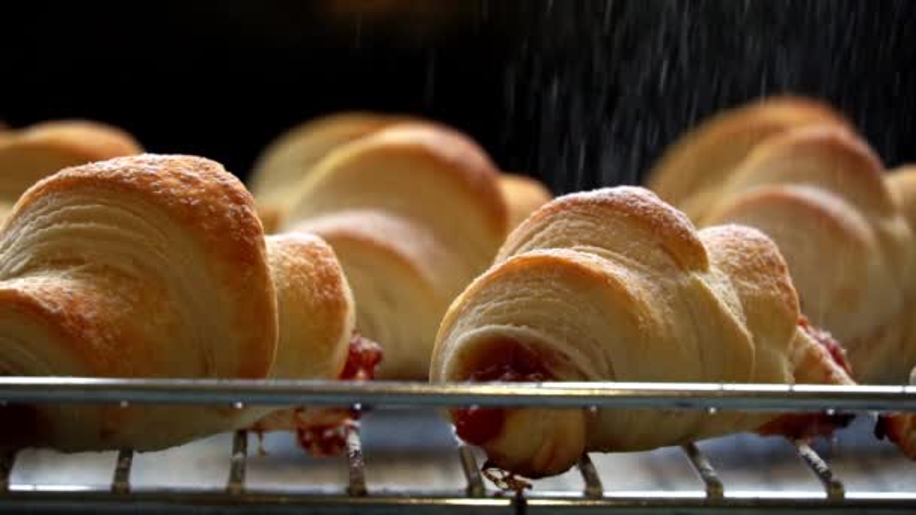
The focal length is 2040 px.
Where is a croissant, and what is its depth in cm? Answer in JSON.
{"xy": [622, 326], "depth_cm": 46.1}
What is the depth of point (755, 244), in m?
0.508
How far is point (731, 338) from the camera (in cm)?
47.6
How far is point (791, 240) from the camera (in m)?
0.622
